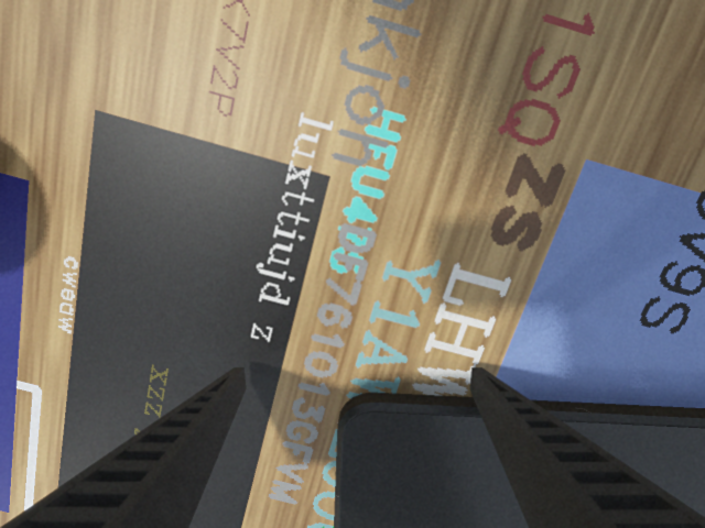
fingertip move to the phone @ <462, 469> (centimeters; use signs: + is right and up and forward): [3.1, -2.8, -0.3]
up-down alignment to pixel <220, 338>, tool frame (centimeters; count up as positive): 0.9
pixel <220, 338> approach-axis distance ahead of gripper (centimeters): 0.6
